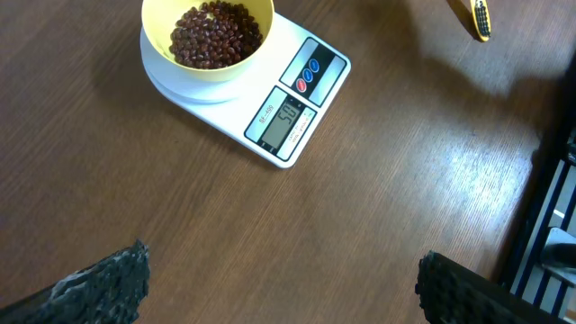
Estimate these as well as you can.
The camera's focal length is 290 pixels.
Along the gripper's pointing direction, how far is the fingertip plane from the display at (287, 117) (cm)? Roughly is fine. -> 24 cm
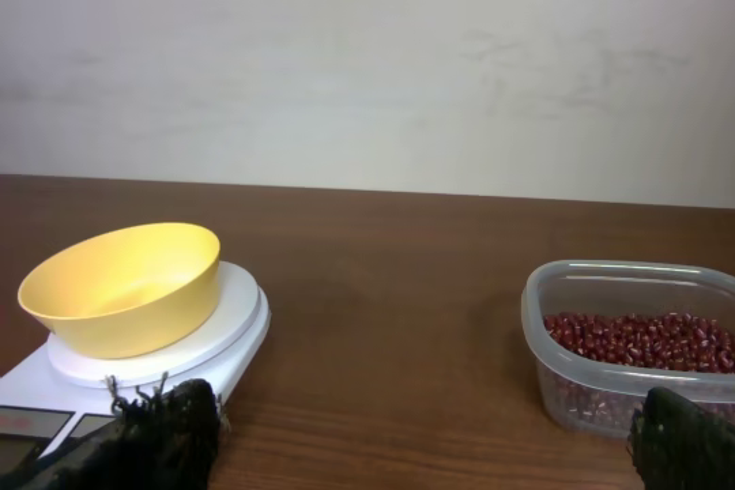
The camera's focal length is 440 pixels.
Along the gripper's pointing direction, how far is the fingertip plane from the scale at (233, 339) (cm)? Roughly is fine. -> 19 cm
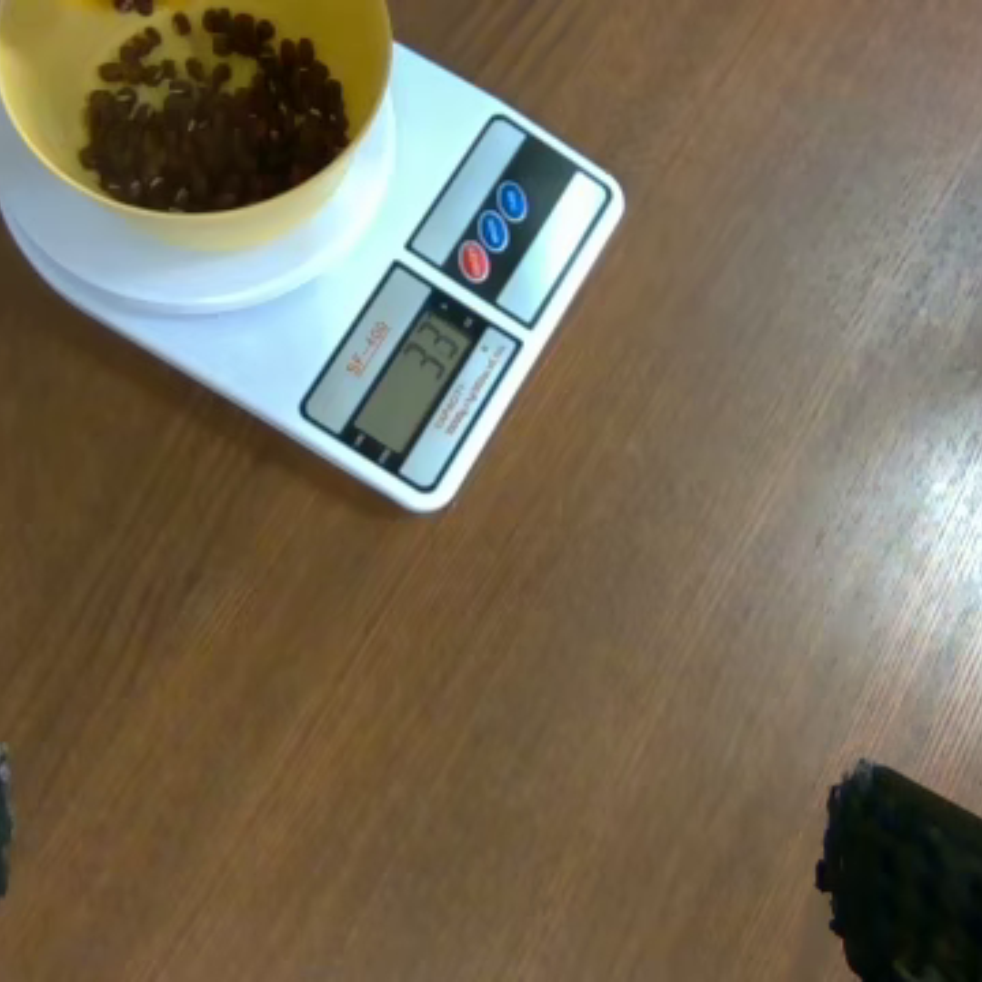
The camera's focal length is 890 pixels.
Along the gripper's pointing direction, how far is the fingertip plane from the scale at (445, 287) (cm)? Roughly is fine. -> 25 cm
